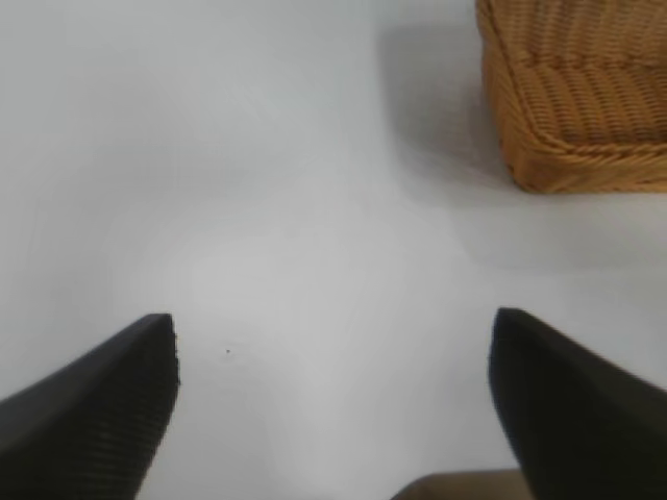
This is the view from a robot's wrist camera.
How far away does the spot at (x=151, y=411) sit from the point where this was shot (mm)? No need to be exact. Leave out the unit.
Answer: 109
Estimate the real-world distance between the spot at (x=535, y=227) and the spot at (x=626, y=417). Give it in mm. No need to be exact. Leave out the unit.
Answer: 366
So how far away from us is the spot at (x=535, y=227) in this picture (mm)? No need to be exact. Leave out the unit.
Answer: 421
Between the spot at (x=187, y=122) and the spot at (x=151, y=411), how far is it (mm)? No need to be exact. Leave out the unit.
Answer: 373
